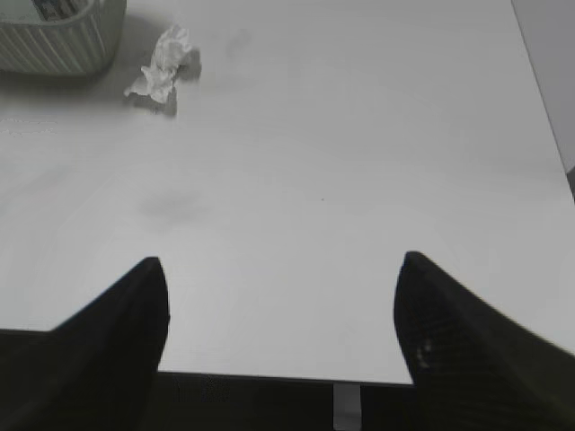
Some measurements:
How far away is the basket @ 63,36 from the hand's fingertips? Something like 0.371 meters.
